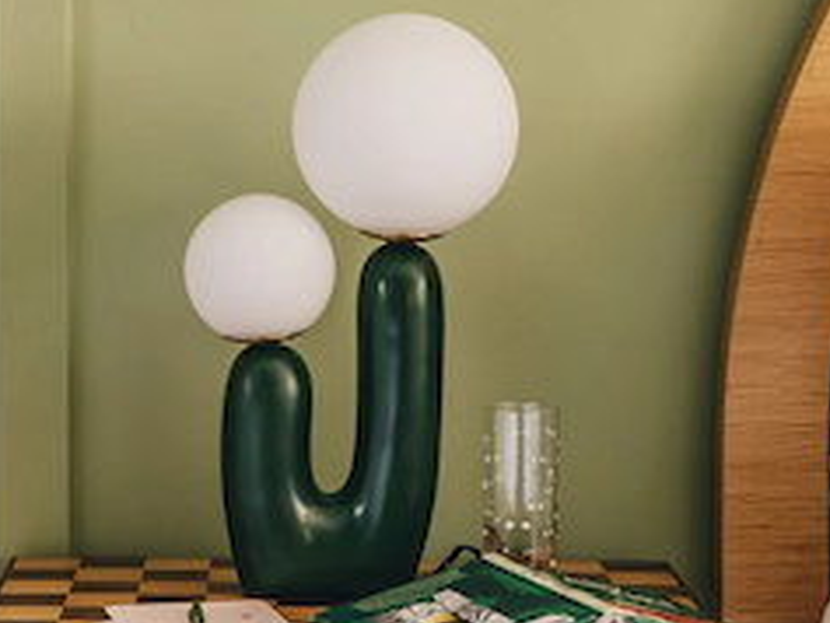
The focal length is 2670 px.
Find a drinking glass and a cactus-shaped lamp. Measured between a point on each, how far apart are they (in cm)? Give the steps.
Drinking glass: at (520, 481), depth ≈ 190.1 cm
Cactus-shaped lamp: at (271, 288), depth ≈ 182.8 cm
Difference in the image plane ≈ 22.4 cm
Depth difference = 190.1 − 182.8 = 7.3 cm
Straight-line distance = √(difference in the image plane² + depth difference²) = √(22.4² + 7.3²) = 23.6 cm
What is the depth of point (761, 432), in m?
1.98
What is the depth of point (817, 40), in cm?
196.8
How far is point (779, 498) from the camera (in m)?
1.98
